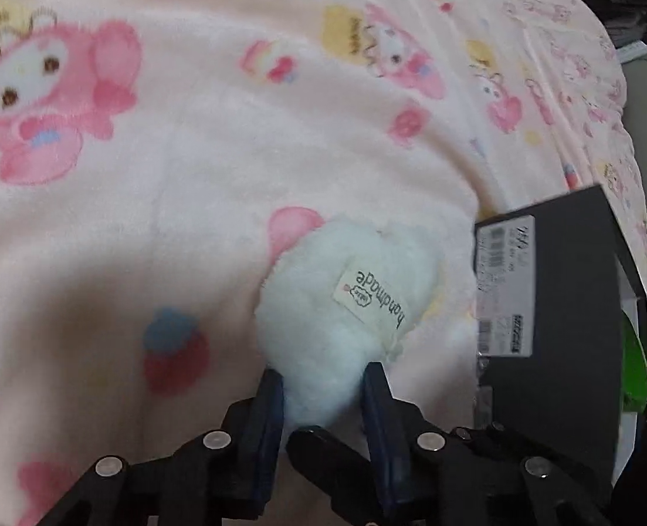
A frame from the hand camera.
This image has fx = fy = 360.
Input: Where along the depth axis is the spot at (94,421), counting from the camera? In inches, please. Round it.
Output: Approx. 4 inches
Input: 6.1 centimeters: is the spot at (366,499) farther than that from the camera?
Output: Yes
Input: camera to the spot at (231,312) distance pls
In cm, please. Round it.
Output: Approx. 13 centimeters
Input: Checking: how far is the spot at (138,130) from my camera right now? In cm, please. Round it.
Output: Approx. 12 centimeters
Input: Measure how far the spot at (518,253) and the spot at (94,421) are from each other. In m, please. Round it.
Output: Approx. 0.25 meters
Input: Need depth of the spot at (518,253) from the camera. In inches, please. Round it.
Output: Approx. 9 inches
